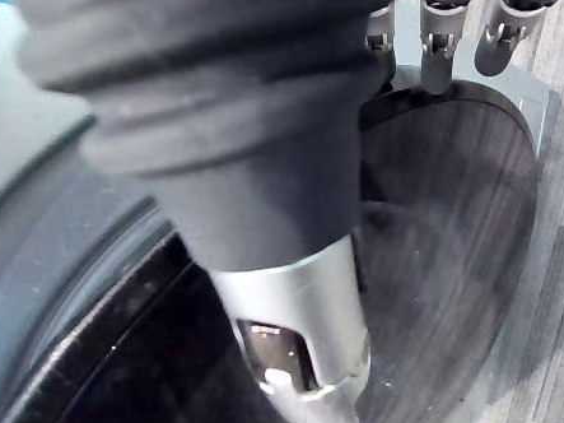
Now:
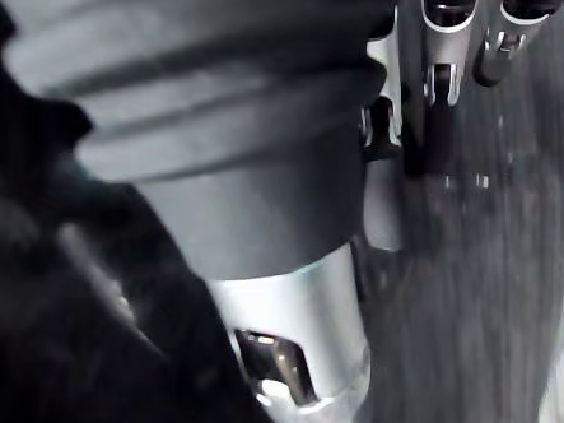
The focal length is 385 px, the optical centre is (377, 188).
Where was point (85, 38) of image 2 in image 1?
on the gripper
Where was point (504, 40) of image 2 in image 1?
on the gripper
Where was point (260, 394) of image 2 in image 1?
on the gripper
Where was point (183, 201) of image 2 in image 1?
on the gripper
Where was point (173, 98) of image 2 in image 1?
on the gripper
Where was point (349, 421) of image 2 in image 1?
on the gripper
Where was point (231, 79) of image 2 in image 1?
on the gripper
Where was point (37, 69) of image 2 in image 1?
on the gripper
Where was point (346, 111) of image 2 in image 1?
on the gripper
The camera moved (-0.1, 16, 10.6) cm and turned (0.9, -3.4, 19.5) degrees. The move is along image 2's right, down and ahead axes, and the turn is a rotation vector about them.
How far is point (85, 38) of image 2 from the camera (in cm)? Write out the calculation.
Match in image 1: it moves with the camera, so can't triangulate
Depth ≈ 4.3 cm
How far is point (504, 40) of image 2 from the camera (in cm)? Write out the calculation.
Match in image 1: it moves with the camera, so can't triangulate
Depth ≈ 13.6 cm
